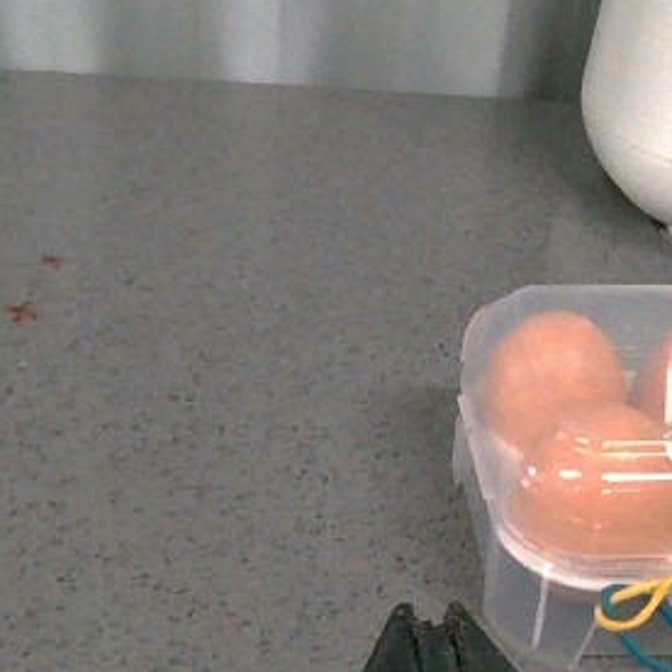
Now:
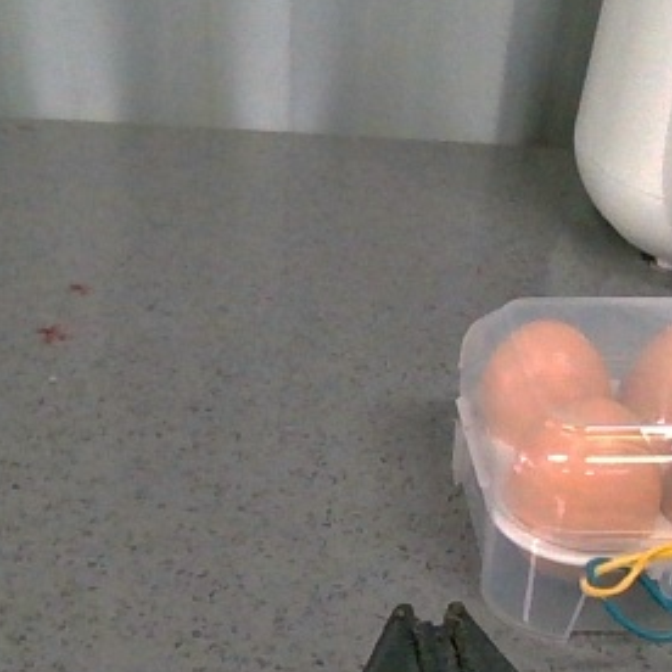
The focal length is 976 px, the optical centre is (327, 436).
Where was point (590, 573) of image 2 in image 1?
[605, 601]
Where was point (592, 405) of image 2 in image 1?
[609, 413]
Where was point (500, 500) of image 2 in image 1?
[506, 516]
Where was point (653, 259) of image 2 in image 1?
[665, 226]
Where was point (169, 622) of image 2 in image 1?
[143, 647]
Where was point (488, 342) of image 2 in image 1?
[493, 332]
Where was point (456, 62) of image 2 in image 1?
[456, 9]
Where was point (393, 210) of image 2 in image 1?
[388, 171]
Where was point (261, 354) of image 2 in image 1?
[247, 334]
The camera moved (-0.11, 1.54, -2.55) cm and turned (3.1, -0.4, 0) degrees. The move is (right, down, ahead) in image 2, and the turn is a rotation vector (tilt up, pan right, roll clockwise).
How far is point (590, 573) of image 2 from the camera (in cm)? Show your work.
In image 1: (605, 601)
Lens distortion: small
Corrected for the turn = (605, 601) rotated by (-3.1, 0.4, 0) degrees = (615, 656)
Shift in y = 656 - 573 = 83 px
Pixels from centre = 656 - 436 = 220 px
Depth = (focal length * move down - pixels from centre * move ahead) / shift = (976 * 1.54 - 220 * (-2.55)) / 83 = (1503.04 - (-561)) / 83 = 2064.04 / 83 = 24.9 cm
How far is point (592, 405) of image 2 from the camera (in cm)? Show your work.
In image 1: (609, 413)
Lens distortion: small
Corrected for the turn = (609, 413) rotated by (-3.1, 0.4, 0) degrees = (616, 466)
Shift in y = 466 - 405 = 61 px
Pixels from centre = 466 - 436 = 30 px
Depth = (focal length * move down - pixels from centre * move ahead) / shift = (976 * 1.54 - 30 * (-2.55)) / 61 = (1503.04 - (-76.5)) / 61 = 1579.54 / 61 = 25.9 cm
